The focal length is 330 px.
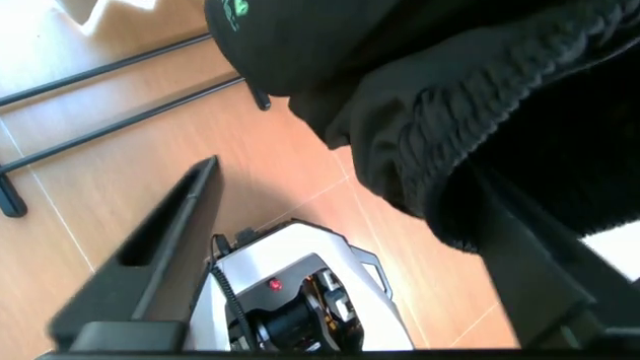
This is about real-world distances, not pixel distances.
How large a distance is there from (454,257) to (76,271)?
138.2 centimetres

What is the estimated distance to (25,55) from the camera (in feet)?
2.980

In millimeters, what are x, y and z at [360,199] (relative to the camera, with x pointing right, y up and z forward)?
(157, -73, 1286)

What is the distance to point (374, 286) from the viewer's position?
940 mm

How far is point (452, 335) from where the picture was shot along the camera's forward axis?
1.421m

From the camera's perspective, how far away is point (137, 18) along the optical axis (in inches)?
40.03

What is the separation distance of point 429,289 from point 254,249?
86.7 cm

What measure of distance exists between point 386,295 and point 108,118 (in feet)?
3.189

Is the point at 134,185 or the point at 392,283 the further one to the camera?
the point at 392,283

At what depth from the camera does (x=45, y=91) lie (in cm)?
92.2

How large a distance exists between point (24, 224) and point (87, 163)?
22.3cm

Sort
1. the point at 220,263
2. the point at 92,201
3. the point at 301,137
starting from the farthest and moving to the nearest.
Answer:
the point at 301,137
the point at 92,201
the point at 220,263

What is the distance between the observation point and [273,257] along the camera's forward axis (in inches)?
34.21

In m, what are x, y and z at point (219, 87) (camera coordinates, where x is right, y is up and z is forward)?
(-0.329, 0.305, 1.091)

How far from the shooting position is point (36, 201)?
2.975 ft

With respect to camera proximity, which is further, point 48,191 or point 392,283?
point 392,283

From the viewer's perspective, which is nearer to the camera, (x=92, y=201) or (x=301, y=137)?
(x=92, y=201)

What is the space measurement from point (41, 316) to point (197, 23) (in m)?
0.978

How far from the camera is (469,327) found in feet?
4.781

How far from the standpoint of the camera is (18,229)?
0.890 m

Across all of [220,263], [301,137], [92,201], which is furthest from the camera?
[301,137]

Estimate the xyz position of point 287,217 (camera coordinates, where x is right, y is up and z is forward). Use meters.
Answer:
(-0.113, -0.131, 1.177)

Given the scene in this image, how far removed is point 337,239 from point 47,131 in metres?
0.873
